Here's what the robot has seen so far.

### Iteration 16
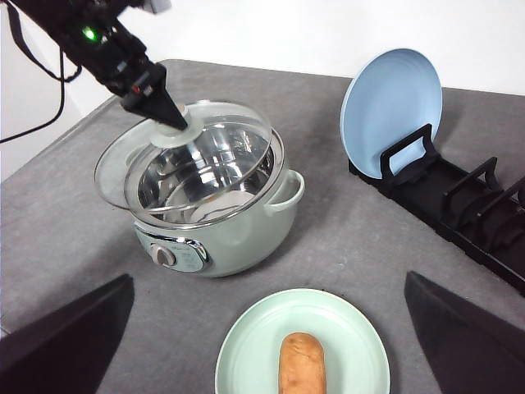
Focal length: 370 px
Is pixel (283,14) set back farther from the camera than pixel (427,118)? yes

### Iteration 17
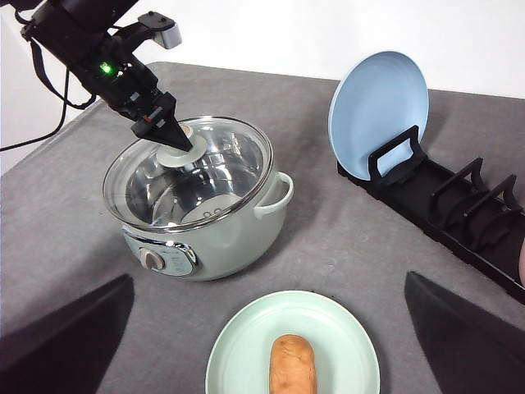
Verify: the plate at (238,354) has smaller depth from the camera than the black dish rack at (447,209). yes
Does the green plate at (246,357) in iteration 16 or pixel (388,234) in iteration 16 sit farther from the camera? pixel (388,234) in iteration 16
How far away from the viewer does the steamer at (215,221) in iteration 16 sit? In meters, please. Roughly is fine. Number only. 0.46
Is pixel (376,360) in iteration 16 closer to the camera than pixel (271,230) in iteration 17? yes
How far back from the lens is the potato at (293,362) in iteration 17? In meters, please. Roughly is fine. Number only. 0.41
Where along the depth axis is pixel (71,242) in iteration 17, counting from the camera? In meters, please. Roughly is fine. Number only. 0.67
